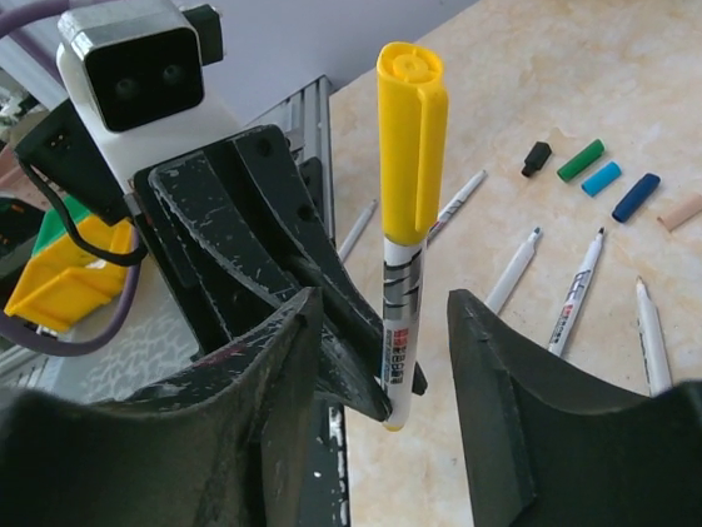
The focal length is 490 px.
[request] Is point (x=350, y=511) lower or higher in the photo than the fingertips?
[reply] Lower.
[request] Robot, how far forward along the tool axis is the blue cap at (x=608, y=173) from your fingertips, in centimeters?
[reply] 20.0 centimeters.
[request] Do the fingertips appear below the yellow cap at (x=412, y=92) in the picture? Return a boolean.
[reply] True.
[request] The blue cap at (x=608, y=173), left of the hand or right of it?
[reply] Right.
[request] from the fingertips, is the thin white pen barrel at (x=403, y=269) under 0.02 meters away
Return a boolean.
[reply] False
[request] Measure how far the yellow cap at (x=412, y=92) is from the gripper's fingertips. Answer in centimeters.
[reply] 8.0 centimeters.
